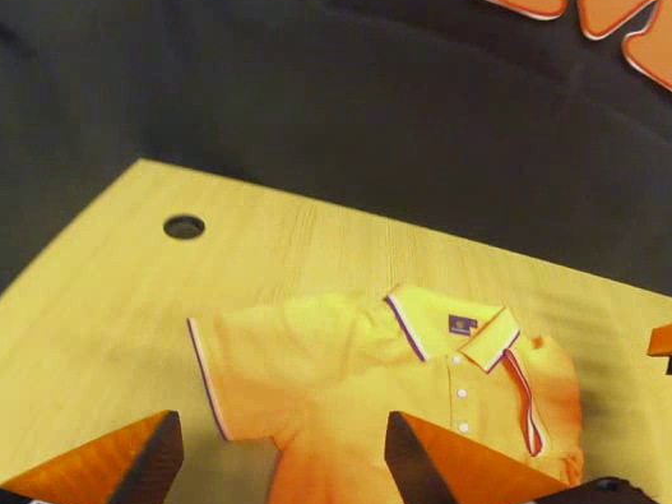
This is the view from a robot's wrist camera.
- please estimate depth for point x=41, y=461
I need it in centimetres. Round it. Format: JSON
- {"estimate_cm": 23}
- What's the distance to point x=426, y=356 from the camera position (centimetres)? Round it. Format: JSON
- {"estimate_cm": 44}
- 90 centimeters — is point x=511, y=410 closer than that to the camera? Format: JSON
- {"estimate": true}
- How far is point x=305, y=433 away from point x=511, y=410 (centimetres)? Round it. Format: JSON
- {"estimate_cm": 24}
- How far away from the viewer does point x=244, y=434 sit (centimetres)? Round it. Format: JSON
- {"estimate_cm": 32}
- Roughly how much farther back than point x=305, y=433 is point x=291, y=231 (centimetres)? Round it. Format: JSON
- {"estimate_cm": 27}
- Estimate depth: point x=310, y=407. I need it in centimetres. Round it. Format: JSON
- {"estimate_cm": 36}
